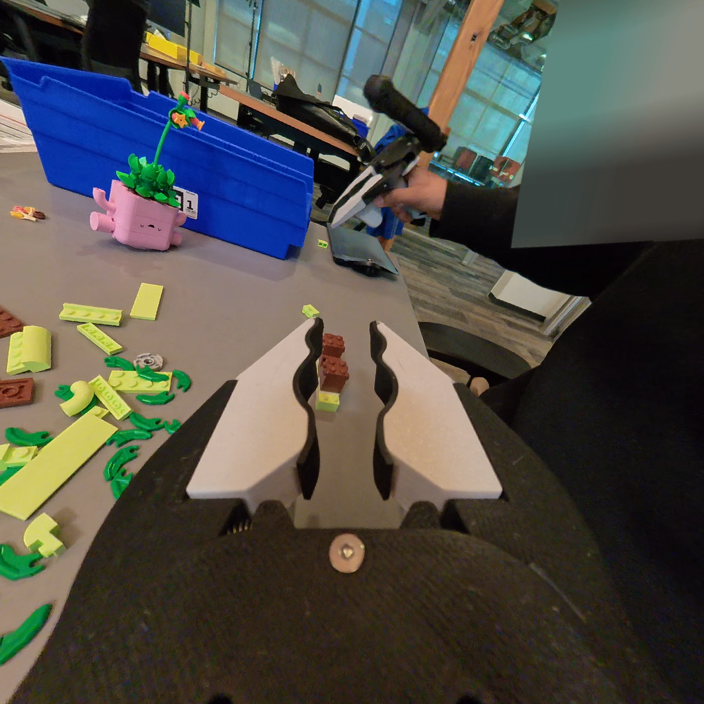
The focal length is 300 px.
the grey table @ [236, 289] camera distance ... 30.6 centimetres
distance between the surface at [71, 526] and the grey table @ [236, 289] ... 22.7 centimetres
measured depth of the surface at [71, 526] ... 12.6 centimetres
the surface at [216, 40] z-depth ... 471.0 centimetres
